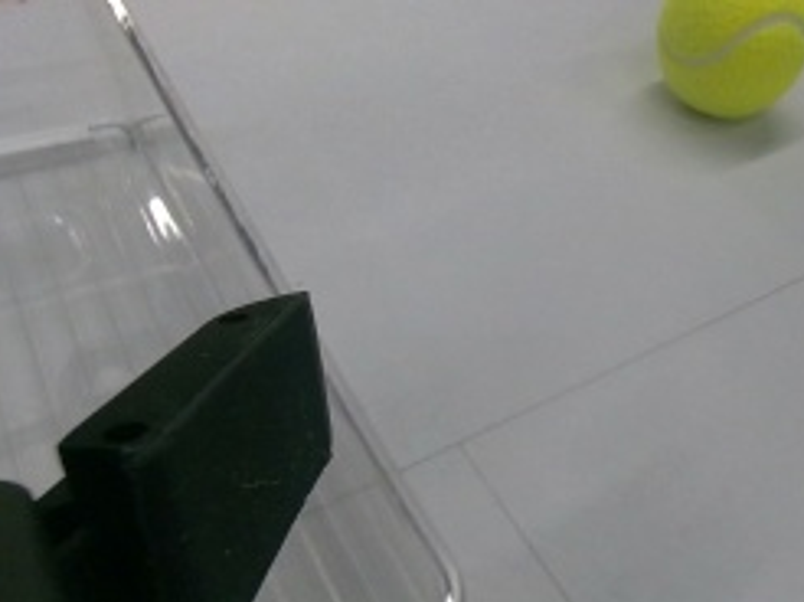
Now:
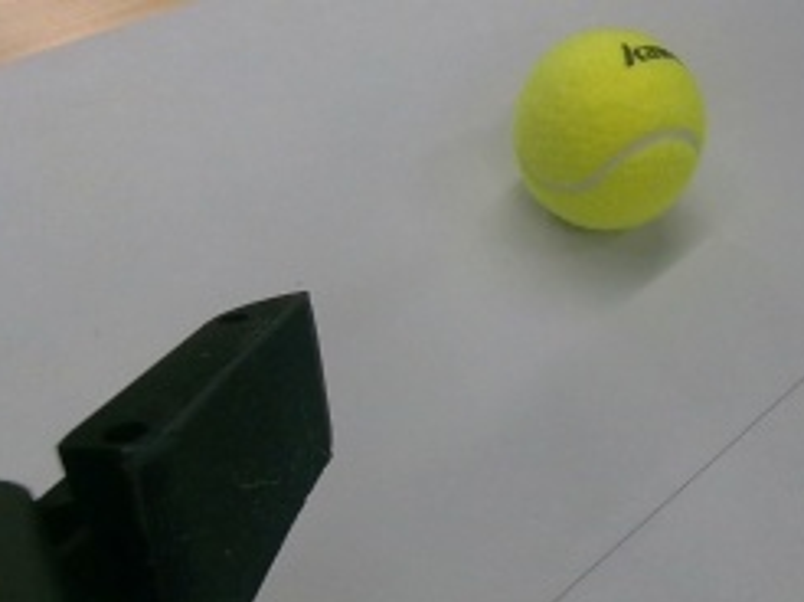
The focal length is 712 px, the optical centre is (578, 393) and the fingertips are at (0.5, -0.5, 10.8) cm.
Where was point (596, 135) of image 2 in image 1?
[730, 11]
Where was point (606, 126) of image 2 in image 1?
[740, 4]
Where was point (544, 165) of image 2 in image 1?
[682, 41]
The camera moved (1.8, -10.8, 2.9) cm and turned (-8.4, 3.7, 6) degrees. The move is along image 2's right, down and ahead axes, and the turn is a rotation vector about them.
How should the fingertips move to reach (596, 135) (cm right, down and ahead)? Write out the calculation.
In image 1: (730, 11)
Lens distortion: small
Corrected for the turn = (730, 11) rotated by (8.4, -3.7, -6) degrees = (645, -144)
Parallax in y = -144 - 135 = -279 px
Pixels from centre = -144 - 393 = -537 px
Depth = (focal length × move down - pixels from centre × move ahead) / parallax = (712 × (-10.8) - (-537) × 2.9) / (-279) = (-7689.6 - (-1557.3)) / (-279) = -6132.3 / (-279) = 22.0 cm
Right of the camera = (x - centre x) × depth / focal length = (596 - 578) × 22.0 / 712 = 0.6 cm
Down from the camera = (y - centre y) × depth / focal length = (135 - 393) × 22.0 / 712 = -8.0 cm
Offset = (right, down, depth) - fingertips = (0.6, -8.0, 22.0) - (0.5, -0.5, 10.8) = (0.1, -7.5, 11.2) cm
Between the fingers? no
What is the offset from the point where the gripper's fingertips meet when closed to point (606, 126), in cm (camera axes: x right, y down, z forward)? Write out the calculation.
In image 1: (740, 4)
Lens distortion: small
Corrected for the turn = (740, 4) rotated by (8.4, -3.7, -6) degrees = (655, -153)
Parallax in y = -153 - 126 = -279 px
Pixels from centre = -153 - 393 = -546 px
Depth = (focal length × move down - pixels from centre × move ahead) / parallax = (712 × (-10.8) - (-546) × 2.9) / (-279) = (-7689.6 - (-1583.4)) / (-279) = -6106.2 / (-279) = 21.9 cm
Right of the camera = (x - centre x) × depth / focal length = (606 - 578) × 21.9 / 712 = 0.9 cm
Down from the camera = (y - centre y) × depth / focal length = (126 - 393) × 21.9 / 712 = -8.2 cm
Offset = (right, down, depth) - fingertips = (0.9, -8.2, 21.9) - (0.5, -0.5, 10.8) = (0.4, -7.7, 11.1) cm
Between the fingers? no
